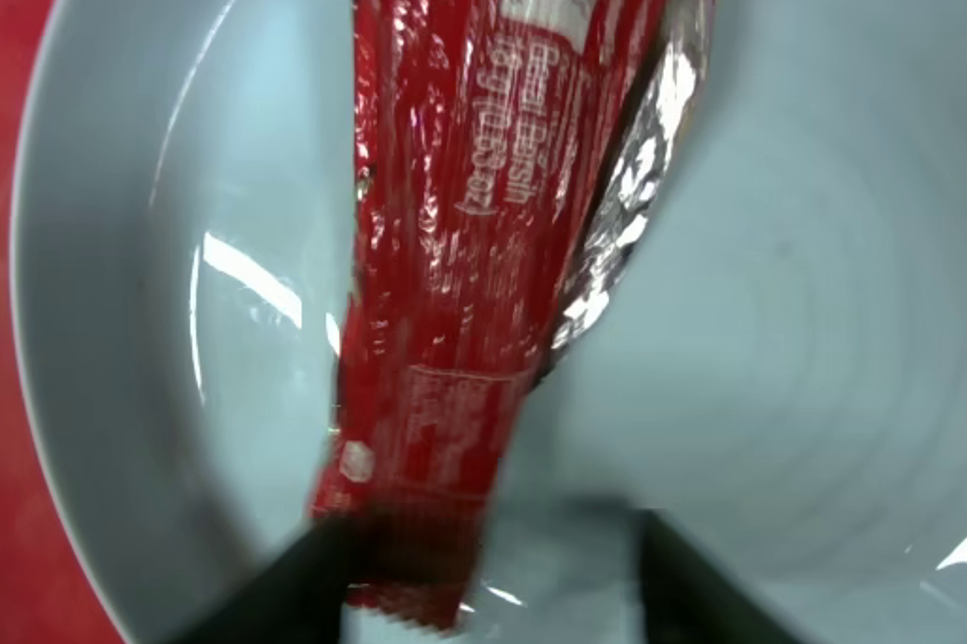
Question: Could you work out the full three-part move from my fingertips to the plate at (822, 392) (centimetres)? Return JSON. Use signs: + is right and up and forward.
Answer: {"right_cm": 5.1, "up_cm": 2.1, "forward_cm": 0.9}

